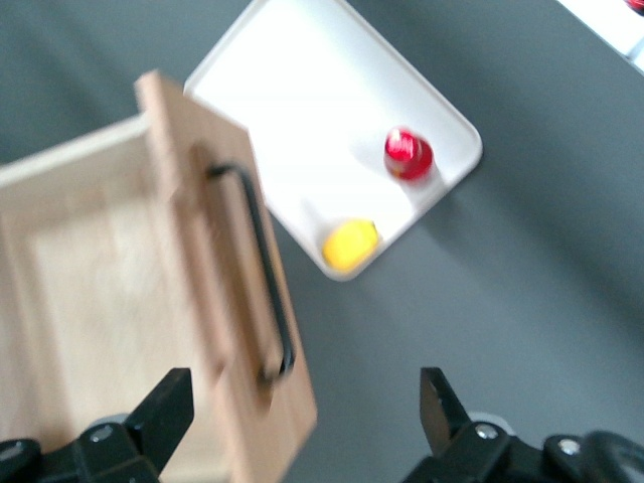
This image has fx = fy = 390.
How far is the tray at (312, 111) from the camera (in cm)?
56.6
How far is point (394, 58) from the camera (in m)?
0.51
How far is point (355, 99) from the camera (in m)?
0.53
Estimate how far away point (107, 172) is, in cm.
33.1
